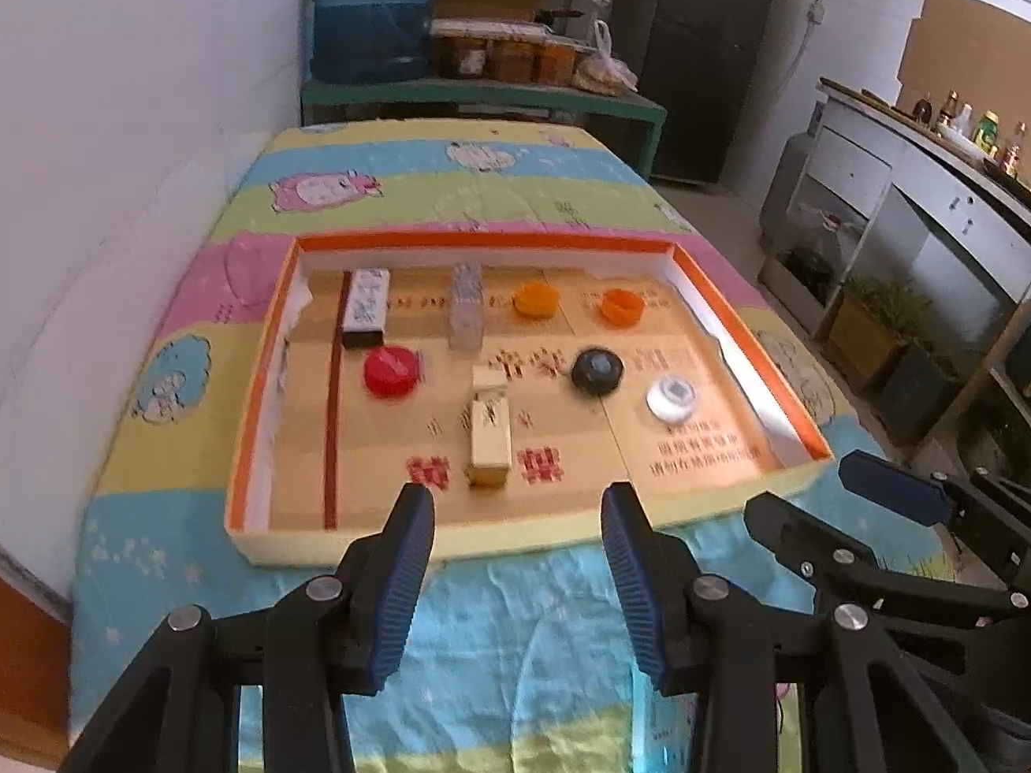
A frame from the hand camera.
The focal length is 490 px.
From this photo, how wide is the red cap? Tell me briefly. The red cap: about 1.2 inches.
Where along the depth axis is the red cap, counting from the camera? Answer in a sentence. It's 9.8 inches away.
